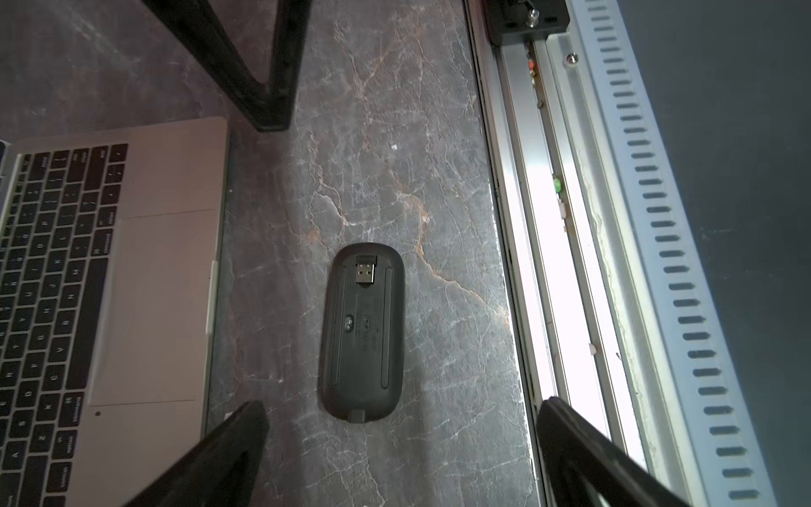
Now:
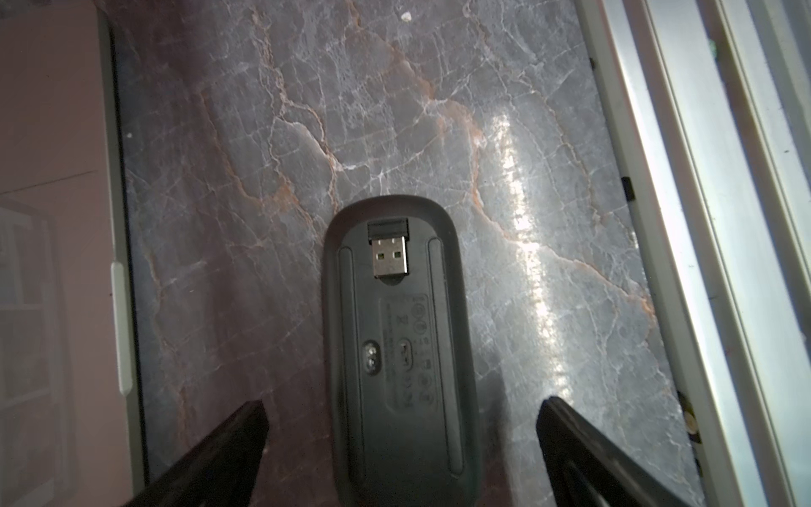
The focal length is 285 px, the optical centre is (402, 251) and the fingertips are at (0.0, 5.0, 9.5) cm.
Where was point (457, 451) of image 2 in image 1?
[386, 376]
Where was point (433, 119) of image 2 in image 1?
[402, 204]
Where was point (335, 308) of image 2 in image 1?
[334, 296]
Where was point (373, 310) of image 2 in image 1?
[353, 299]
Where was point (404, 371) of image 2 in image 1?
[365, 332]
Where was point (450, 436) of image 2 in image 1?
[383, 368]
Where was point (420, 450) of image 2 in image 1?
[367, 372]
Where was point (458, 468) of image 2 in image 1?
[385, 384]
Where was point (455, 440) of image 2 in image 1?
[386, 370]
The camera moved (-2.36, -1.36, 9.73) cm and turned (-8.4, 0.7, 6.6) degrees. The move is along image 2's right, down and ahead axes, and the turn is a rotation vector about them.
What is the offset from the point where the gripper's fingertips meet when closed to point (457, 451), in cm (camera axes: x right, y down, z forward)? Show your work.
Same point in image 1: (386, 376)
Lens distortion: small
Without the rotation = (386, 376) rotated by (8.4, -0.7, -6.6) degrees = (395, 330)
Disparity in y = 330 - 451 = -121 px
Pixels from centre = 330 - 251 = 79 px
Depth = (focal length * move down - pixels from centre * move ahead) / disparity = (285 * (-1.36) - 79 * 9.73) / (-121) = (-387.6 - 768.67) / (-121) = -1156.27 / (-121) = 9.6 cm
Right of the camera ~ 1.9 cm
Down from the camera ~ 6.3 cm
Offset = (right, down, depth) - fingertips = (1.9, 6.3, 9.6) - (0.0, 5.0, 9.5) = (1.9, 1.3, 0.1) cm
Would closing now pinch that exact spot? maybe
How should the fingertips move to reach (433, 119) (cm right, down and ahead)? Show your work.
Same point in image 1: (402, 204)
Lens distortion: small
Without the rotation = (402, 204) rotated by (8.4, -0.7, -6.6) degrees = (390, 160)
Disparity in x = 390 - 433 = -43 px
Pixels from centre = 390 - 402 = -12 px
Depth = (focal length * move right - pixels from centre * move ahead) / disparity = (285 * (-2.36) - (-12) * 9.73) / (-43) = (-672.6 - (-116.76)) / (-43) = -555.84 / (-43) = 12.9 cm
Right of the camera ~ 1.4 cm
Down from the camera ~ -5.6 cm
Offset = (right, down, depth) - fingertips = (1.4, -5.6, 12.9) - (0.0, 5.0, 9.5) = (1.4, -10.6, 3.4) cm
Would closing now pinch that exact spot? no
